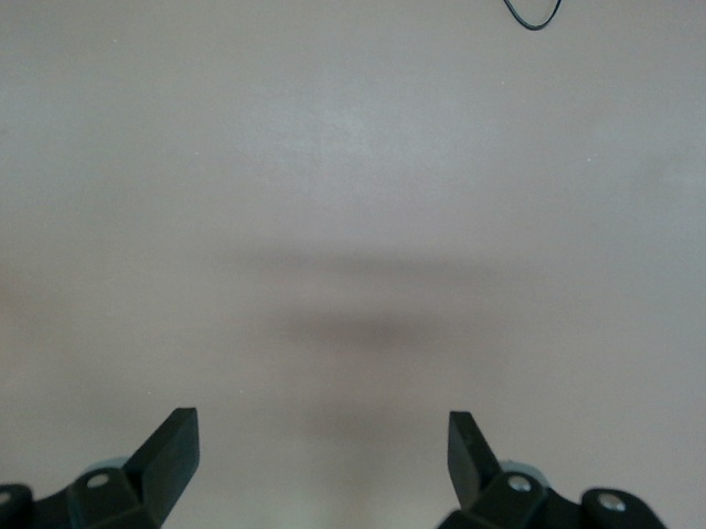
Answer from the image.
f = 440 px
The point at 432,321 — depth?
594 mm
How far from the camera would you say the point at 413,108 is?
539 mm
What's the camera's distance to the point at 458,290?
585 mm
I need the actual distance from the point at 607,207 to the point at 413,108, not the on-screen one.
279 mm
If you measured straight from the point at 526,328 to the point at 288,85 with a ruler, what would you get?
441 mm
